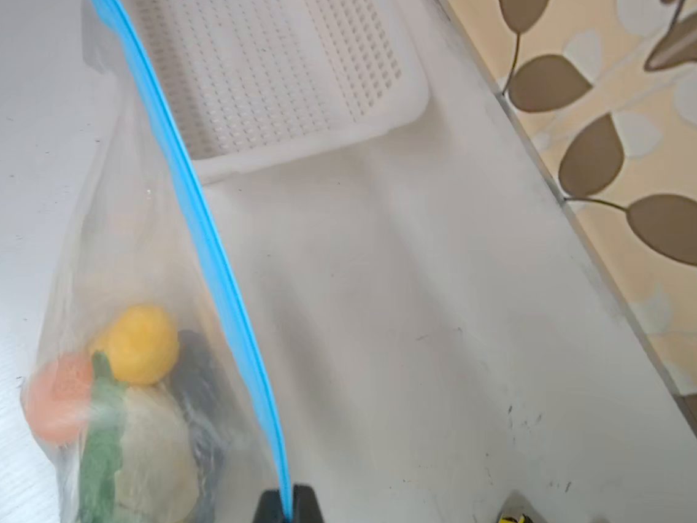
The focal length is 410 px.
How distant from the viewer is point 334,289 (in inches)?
17.05

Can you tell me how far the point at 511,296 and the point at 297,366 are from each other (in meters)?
0.272

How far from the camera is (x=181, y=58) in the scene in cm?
42.8

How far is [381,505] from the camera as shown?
0.394 m

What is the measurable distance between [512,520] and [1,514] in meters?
0.450

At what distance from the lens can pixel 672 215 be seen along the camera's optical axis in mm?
531

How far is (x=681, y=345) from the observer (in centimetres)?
57.8

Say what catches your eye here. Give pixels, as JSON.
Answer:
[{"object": "crinkled zip-top bag", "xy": [115, 207]}, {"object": "zipper", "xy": [192, 187]}, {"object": "food", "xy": [138, 347]}]

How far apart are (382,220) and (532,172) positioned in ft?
0.762

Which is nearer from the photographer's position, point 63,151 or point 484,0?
point 63,151

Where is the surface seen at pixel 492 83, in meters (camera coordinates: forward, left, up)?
(0.626, -0.194, 0.231)

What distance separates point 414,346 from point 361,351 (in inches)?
2.42

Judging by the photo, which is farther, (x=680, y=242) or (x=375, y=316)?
(x=680, y=242)

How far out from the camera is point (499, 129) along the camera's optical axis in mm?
583

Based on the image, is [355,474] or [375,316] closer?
[355,474]

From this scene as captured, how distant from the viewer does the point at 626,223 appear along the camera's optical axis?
0.572 m

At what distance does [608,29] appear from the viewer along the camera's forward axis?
1.664 ft

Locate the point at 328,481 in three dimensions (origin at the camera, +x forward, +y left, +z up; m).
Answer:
(0.380, 0.021, -0.193)
